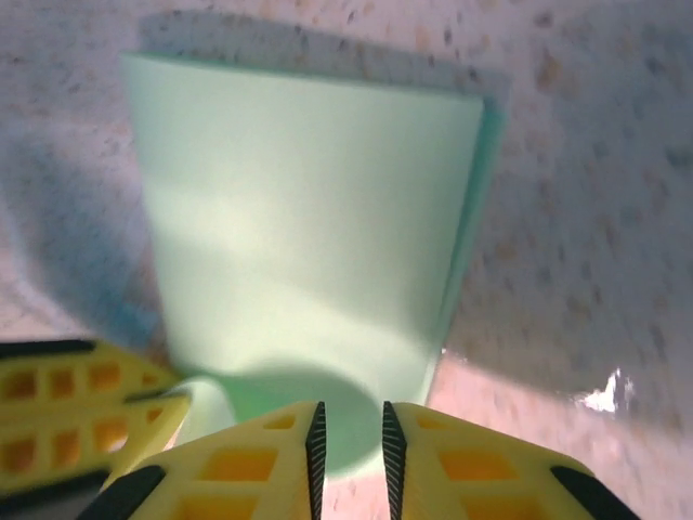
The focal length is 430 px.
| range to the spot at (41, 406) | 0.126 meters |
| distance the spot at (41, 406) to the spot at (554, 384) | 0.142 meters |
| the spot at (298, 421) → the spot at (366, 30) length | 0.077 meters |
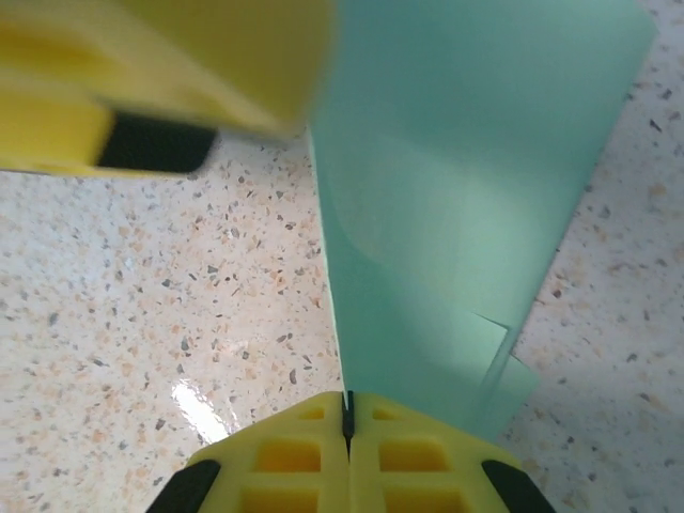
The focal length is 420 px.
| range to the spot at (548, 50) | 0.126 meters |
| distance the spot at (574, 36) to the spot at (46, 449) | 0.213 meters |
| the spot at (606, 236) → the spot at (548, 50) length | 0.061 meters |
